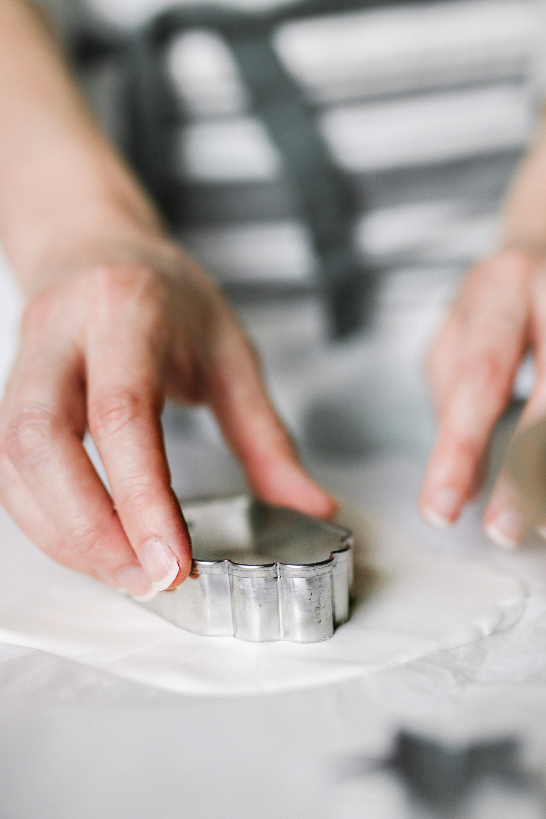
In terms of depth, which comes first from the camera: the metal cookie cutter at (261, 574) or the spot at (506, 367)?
metal cookie cutter at (261, 574)
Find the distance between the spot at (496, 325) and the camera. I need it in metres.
0.385
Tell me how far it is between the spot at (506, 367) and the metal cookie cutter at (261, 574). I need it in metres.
0.132
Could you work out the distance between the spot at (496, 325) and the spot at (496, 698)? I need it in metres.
0.151
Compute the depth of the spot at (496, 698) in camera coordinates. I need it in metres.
0.274
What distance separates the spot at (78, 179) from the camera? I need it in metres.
0.427
